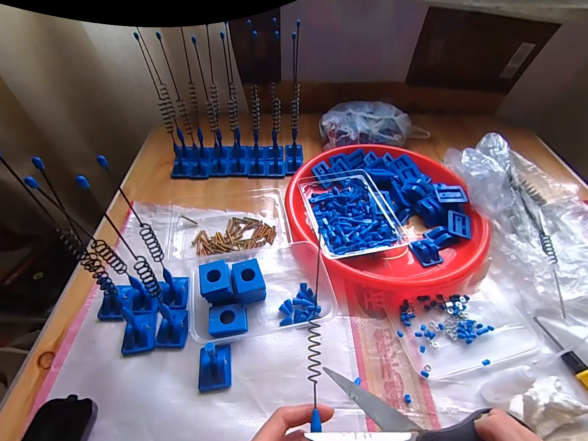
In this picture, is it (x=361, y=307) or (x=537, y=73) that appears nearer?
(x=361, y=307)

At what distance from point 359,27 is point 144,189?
55.0 cm

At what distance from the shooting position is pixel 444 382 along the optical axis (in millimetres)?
329

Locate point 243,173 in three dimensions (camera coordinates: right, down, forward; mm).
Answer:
(-93, -88, 564)

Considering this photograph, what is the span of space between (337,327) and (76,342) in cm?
30.5

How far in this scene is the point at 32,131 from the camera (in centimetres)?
68.0

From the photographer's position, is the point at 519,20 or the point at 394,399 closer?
the point at 394,399

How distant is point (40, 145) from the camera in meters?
0.689

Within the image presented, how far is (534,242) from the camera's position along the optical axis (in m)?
0.444

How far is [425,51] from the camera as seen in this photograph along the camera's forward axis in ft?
2.153

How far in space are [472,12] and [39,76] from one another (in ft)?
2.869

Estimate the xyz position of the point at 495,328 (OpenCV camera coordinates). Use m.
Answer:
(0.250, 0.134, 0.376)

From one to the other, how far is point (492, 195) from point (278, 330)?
34.5cm

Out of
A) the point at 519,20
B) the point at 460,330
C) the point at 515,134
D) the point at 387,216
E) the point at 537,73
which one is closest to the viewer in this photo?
the point at 460,330

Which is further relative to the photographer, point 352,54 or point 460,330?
point 352,54

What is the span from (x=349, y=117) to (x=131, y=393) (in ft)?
1.854

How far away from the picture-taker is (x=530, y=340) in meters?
0.363

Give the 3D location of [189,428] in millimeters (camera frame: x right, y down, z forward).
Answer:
(-103, 204, 297)

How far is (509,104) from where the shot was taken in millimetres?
886

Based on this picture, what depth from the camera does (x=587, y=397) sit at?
1.063ft

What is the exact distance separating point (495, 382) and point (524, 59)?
653 mm

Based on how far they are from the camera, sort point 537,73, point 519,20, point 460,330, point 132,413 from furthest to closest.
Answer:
point 537,73 > point 519,20 > point 460,330 > point 132,413

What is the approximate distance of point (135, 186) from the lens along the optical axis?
540 millimetres
